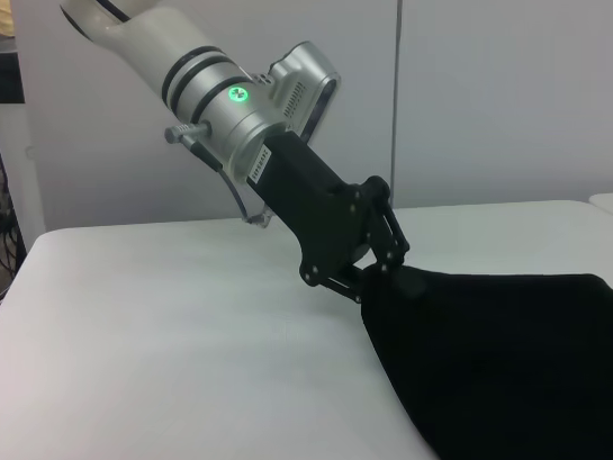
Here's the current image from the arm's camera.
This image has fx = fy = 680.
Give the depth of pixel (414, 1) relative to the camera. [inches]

28.7 in.

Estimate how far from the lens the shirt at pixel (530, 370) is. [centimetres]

42.0 cm.

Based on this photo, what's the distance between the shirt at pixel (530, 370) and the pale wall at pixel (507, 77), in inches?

17.3 in.

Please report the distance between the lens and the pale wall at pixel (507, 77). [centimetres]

76.3 cm.

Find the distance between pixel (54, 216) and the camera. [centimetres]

76.1 cm.

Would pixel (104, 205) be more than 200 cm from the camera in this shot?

No.

